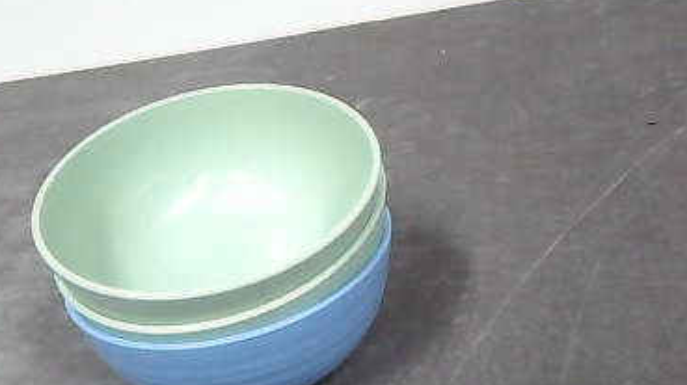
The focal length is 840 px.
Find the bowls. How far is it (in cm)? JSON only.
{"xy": [216, 238], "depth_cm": 37.8}
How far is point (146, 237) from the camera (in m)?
0.375
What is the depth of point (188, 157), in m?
0.377
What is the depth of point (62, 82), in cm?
78.3
